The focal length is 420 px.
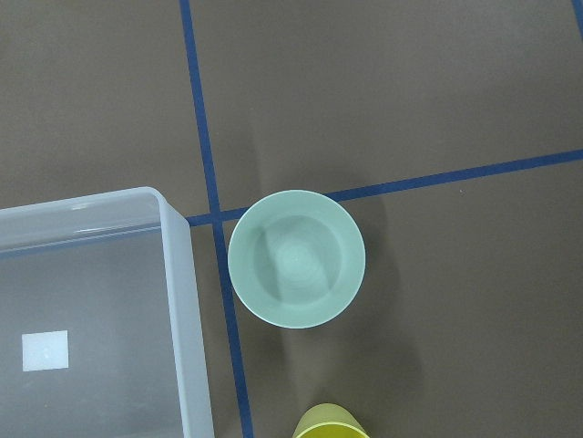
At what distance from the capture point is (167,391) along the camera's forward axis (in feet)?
1.306

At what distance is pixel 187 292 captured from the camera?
36.3cm

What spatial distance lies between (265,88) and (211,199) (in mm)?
125

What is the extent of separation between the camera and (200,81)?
43.4 cm

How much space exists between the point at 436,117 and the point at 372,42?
0.334 feet

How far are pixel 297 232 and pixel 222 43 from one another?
0.692 ft

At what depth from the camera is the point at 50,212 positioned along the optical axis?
0.328 m

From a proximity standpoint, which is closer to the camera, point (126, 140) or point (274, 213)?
point (274, 213)

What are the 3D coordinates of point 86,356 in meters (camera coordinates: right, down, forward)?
(-0.196, 0.128, 0.403)

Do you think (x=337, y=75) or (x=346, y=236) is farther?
(x=337, y=75)

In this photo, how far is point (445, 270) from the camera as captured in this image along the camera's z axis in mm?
407

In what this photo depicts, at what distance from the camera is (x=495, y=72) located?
1.406 feet

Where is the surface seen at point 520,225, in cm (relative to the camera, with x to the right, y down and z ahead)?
(22.1, 0.4, 41.0)

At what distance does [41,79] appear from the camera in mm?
437

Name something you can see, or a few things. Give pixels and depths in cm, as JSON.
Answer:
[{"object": "box wall", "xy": [178, 301], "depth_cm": 32.6}, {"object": "bowl", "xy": [296, 258], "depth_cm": 40.9}]

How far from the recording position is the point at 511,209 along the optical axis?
41.2 cm

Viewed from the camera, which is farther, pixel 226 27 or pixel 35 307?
pixel 226 27

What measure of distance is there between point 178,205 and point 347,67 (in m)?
0.220
